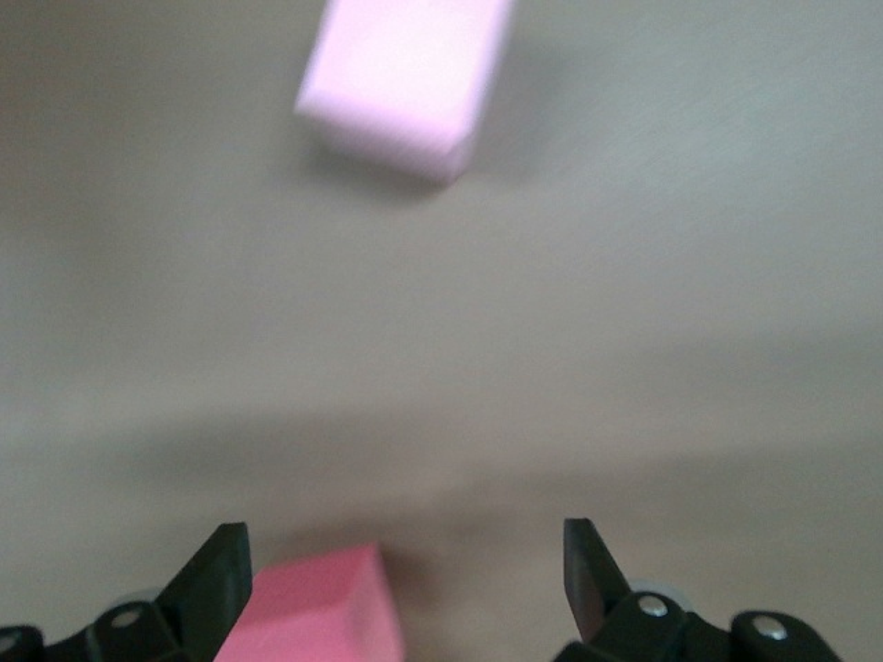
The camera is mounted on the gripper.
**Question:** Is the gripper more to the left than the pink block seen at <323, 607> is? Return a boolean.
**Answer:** False

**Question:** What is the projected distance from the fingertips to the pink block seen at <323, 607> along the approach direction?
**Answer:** About 0.044 m

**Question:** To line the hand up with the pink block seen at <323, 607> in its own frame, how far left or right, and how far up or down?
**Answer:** Left 0.038 m, down 0.056 m

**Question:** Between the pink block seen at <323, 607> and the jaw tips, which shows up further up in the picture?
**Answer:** The jaw tips

